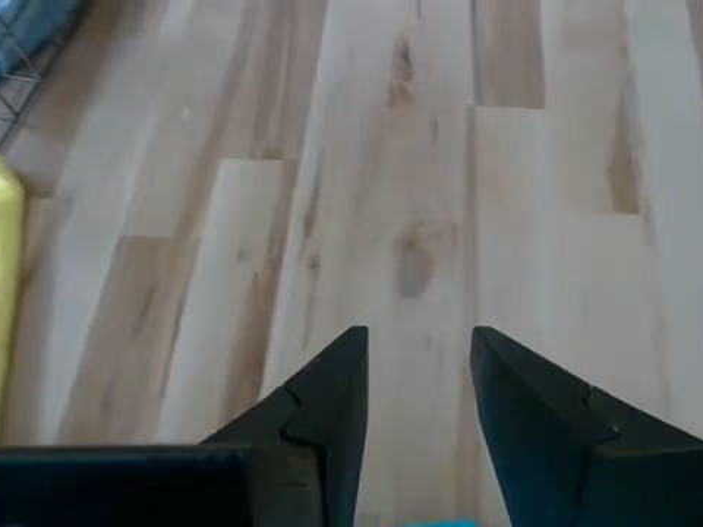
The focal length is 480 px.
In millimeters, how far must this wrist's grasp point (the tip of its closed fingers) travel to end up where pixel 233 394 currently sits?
132

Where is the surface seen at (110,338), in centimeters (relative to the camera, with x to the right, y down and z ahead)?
(-11.3, 3.6, 23.0)

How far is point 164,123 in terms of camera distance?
27.5cm

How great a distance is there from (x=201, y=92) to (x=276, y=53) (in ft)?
0.164

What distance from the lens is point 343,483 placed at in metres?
0.072

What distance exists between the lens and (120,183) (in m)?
0.263

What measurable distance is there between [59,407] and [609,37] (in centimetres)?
34.8

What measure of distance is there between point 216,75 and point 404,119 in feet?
0.380

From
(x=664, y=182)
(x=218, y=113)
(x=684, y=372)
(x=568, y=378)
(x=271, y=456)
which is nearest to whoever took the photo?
(x=271, y=456)

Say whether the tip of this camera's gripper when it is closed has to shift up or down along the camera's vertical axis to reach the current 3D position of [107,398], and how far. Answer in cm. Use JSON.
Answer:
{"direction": "down", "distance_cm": 4.1}

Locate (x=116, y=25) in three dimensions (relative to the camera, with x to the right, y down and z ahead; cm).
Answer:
(-14.7, -15.0, 30.8)

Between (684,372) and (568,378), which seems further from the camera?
(684,372)

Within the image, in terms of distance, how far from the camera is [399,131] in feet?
0.846

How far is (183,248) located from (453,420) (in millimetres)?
154

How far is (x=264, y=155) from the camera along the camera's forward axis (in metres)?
0.261

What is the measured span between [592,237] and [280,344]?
0.518 feet

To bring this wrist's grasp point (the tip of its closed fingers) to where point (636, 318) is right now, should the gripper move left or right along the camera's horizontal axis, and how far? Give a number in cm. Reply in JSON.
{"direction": "right", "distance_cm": 11.2}

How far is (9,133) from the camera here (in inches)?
11.13

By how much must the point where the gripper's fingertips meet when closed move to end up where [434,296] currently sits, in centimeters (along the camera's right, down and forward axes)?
(2.1, -0.5, 11.3)

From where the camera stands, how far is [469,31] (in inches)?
10.99

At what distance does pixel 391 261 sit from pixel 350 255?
0.020m

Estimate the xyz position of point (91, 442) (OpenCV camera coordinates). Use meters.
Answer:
(-0.113, 0.078, 0.213)

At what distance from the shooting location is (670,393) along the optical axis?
0.193 meters

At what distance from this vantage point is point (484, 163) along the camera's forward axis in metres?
0.245

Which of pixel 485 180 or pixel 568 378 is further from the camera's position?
pixel 485 180

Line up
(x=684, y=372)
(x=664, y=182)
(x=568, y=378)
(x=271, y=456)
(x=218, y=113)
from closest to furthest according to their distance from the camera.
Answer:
(x=271, y=456) → (x=568, y=378) → (x=684, y=372) → (x=664, y=182) → (x=218, y=113)

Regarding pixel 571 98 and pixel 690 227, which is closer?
pixel 690 227
